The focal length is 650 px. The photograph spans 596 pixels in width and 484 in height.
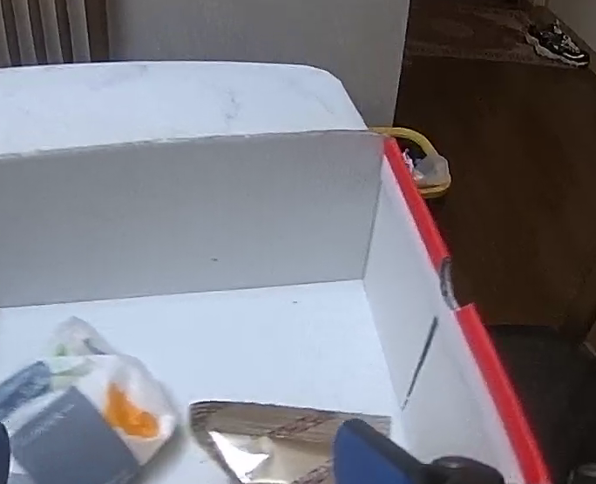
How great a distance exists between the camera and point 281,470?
0.836ft

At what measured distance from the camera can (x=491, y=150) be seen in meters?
1.945

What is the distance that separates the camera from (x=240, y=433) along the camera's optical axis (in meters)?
0.269

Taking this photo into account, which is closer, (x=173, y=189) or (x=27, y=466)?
(x=27, y=466)

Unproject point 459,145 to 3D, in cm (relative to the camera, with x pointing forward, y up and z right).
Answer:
(194.5, 29.5, 50.3)

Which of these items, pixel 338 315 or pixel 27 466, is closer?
pixel 27 466

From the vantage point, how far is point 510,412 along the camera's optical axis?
0.223 meters

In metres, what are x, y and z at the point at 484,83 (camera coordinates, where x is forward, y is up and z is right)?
(2.274, 0.580, 0.700)

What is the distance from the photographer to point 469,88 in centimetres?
223.0

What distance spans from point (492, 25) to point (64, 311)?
2678 millimetres

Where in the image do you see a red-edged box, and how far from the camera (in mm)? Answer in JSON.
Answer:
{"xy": [416, 216], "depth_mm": 301}

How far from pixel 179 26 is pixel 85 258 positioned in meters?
0.984

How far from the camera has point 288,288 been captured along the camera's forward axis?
0.397 metres

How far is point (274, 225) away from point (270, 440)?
0.447 ft

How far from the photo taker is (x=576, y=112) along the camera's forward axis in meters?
2.197

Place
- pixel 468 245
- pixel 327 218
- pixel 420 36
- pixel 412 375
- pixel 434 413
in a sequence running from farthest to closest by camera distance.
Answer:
pixel 420 36
pixel 468 245
pixel 327 218
pixel 412 375
pixel 434 413

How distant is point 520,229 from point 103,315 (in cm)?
148.8

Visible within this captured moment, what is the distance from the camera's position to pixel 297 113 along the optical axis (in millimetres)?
555
